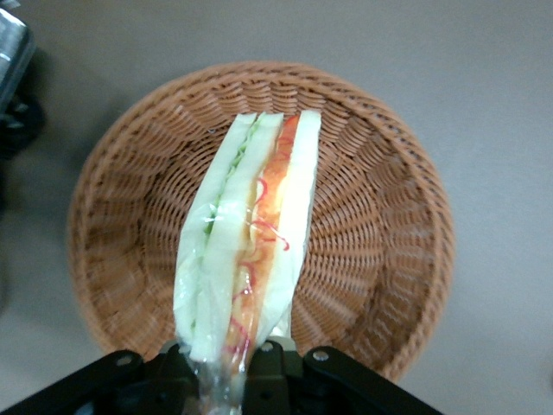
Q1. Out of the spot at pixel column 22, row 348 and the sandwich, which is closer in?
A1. the sandwich

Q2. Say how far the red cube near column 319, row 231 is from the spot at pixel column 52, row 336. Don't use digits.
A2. not in view

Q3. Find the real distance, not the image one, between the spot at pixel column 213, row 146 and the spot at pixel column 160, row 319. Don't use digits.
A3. six inches

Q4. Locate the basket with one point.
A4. column 379, row 251

